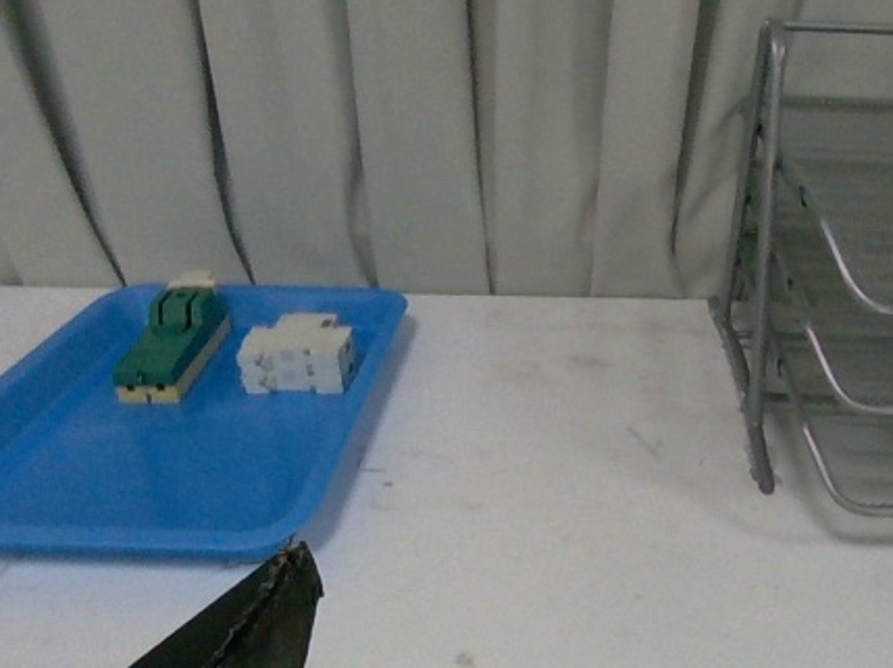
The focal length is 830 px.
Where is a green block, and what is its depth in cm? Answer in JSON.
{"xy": [171, 346], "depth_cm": 63.0}
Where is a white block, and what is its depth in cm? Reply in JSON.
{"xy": [298, 354], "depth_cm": 61.5}
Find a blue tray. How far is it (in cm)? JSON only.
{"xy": [88, 473], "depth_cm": 54.4}
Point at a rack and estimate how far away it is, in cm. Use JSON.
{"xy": [764, 288], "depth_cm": 54.9}
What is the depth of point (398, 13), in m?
0.623
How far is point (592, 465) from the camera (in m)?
0.560
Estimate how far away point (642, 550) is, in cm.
49.0
